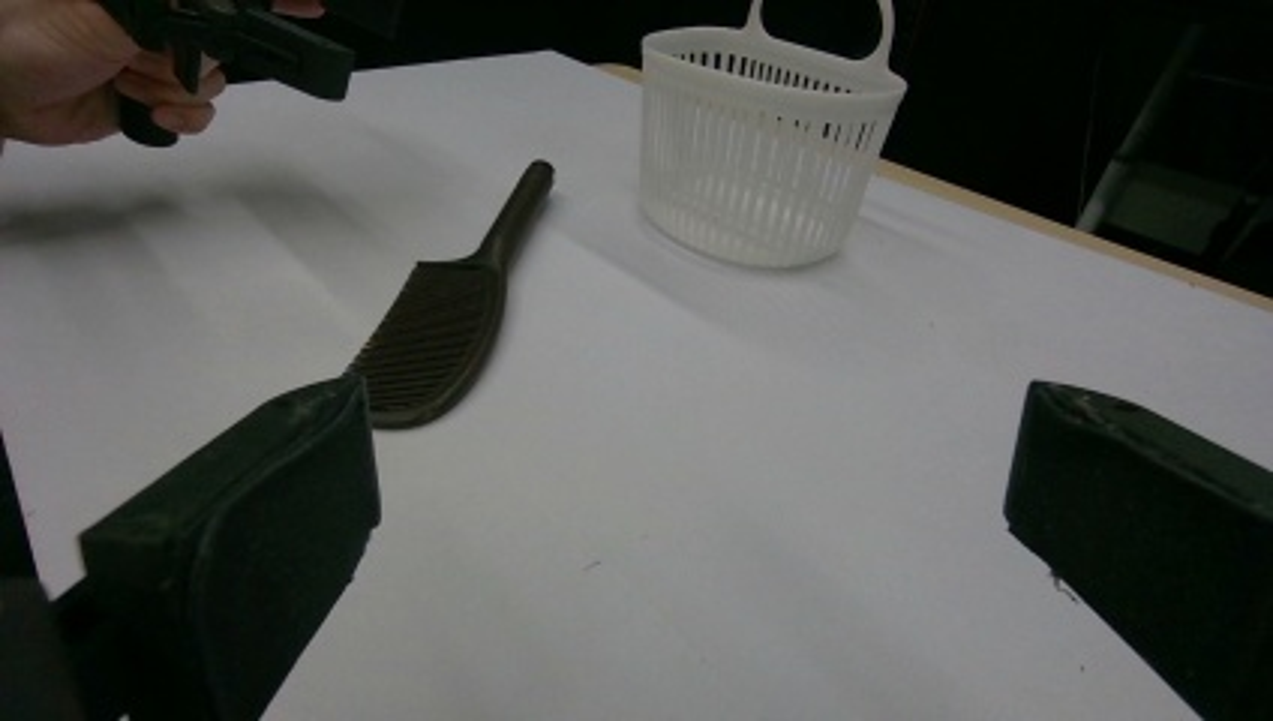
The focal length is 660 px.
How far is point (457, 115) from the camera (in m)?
0.519
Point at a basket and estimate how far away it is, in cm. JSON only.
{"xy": [767, 112], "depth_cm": 29.9}
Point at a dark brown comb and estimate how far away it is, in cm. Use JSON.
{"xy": [421, 355], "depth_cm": 25.8}
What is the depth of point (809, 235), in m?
0.343
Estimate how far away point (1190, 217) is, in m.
1.364
